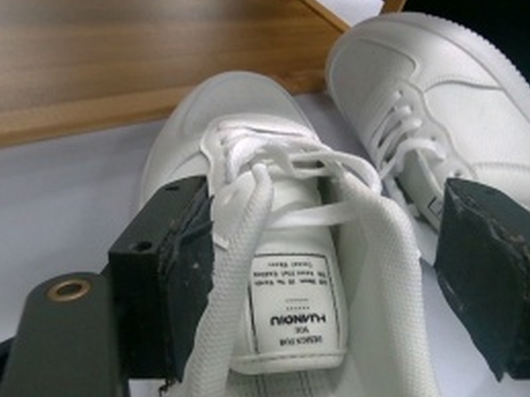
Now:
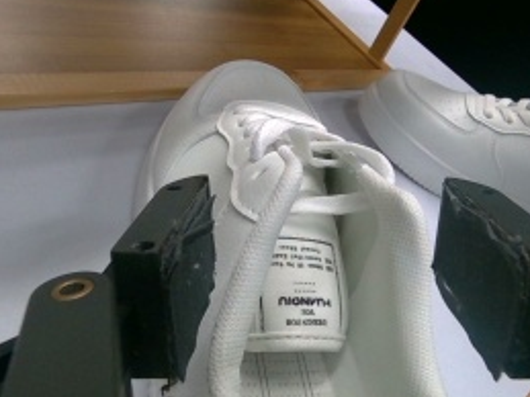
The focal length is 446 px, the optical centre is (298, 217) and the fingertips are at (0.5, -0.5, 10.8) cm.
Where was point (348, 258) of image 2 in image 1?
[345, 268]
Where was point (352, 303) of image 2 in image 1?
[351, 315]
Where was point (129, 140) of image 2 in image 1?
[124, 164]
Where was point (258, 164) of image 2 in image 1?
[231, 187]
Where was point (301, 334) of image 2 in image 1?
[296, 353]
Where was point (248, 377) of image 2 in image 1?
out of view
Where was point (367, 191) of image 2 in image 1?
[352, 201]
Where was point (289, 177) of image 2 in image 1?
[256, 199]
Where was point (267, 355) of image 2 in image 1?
[266, 376]
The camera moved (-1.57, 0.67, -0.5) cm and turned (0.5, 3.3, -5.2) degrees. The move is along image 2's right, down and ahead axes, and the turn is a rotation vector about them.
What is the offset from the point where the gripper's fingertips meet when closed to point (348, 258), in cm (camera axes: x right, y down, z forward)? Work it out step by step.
Match in image 1: (345, 268)
Lens distortion: small
Without the rotation = (345, 268) rotated by (-0.5, -3.3, 5.2) degrees = (314, 275)
Disparity in x = 314 - 348 = -34 px
Pixels from centre = 314 - 298 = 16 px
Depth = (focal length * move right - pixels from centre * move ahead) / disparity = (446 * (-1.57) - 16 * (-0.5)) / (-34) = (-700.22 - (-8)) / (-34) = -692.22 / (-34) = 20.4 cm
Right of the camera = (x - centre x) * depth / focal length = (348 - 298) * 20.4 / 446 = 2.3 cm
Down from the camera = (y - centre y) * depth / focal length = (258 - 217) * 20.4 / 446 = 1.9 cm
From the fingertips = (right, down, depth) - fingertips = (2.3, 1.9, 20.4) - (0.5, -0.5, 10.8) = (1.8, 2.4, 9.6) cm
Between the fingers? no
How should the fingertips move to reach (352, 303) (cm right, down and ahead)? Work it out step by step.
Match in image 1: (351, 315)
Lens distortion: small
Without the rotation = (351, 315) rotated by (-0.5, -3.3, 5.2) degrees = (316, 322)
Disparity in x = 316 - 352 = -36 px
Pixels from centre = 316 - 298 = 18 px
Depth = (focal length * move right - pixels from centre * move ahead) / disparity = (446 * (-1.57) - 18 * (-0.5)) / (-36) = (-700.22 - (-9)) / (-36) = -691.22 / (-36) = 19.2 cm
Right of the camera = (x - centre x) * depth / focal length = (352 - 298) * 19.2 / 446 = 2.3 cm
Down from the camera = (y - centre y) * depth / focal length = (303 - 217) * 19.2 / 446 = 3.7 cm
From the fingertips = (right, down, depth) - fingertips = (2.3, 3.7, 19.2) - (0.5, -0.5, 10.8) = (1.8, 4.2, 8.4) cm
Between the fingers? no
